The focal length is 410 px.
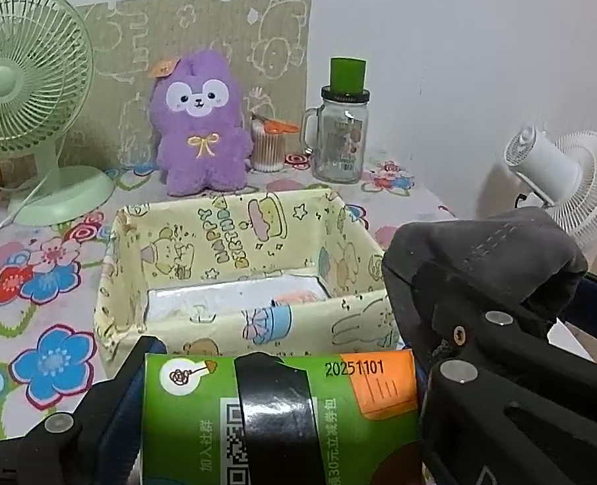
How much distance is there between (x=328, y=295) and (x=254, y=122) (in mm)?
356

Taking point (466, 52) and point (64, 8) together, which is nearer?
point (64, 8)

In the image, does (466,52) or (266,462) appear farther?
(466,52)

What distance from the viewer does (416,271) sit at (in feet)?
0.427

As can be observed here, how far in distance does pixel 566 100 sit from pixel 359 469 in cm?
106.3

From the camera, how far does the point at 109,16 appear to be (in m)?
0.510

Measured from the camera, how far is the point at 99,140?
0.610m

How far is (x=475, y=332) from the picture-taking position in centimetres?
8.3

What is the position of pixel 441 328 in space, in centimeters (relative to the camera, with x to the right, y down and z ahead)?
(3.8, 2.3, 10.2)

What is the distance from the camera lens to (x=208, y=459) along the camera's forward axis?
0.082m

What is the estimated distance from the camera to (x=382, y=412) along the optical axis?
3.58 inches

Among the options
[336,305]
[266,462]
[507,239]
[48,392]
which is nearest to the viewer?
[266,462]

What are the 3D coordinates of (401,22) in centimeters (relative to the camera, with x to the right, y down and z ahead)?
(18.8, -39.1, 63.3)

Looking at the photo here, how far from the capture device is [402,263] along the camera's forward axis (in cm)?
13.6

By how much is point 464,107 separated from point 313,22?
0.362 metres

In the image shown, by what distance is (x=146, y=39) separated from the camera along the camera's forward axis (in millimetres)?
547

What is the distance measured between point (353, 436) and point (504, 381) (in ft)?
0.131

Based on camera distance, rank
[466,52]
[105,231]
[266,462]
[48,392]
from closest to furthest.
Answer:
[266,462]
[48,392]
[105,231]
[466,52]

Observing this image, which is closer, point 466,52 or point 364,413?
point 364,413

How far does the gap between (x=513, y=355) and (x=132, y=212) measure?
313 millimetres

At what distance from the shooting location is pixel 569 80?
78.0 centimetres

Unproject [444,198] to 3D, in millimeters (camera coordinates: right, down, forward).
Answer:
(325, -97, 861)

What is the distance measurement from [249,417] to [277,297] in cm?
28.2
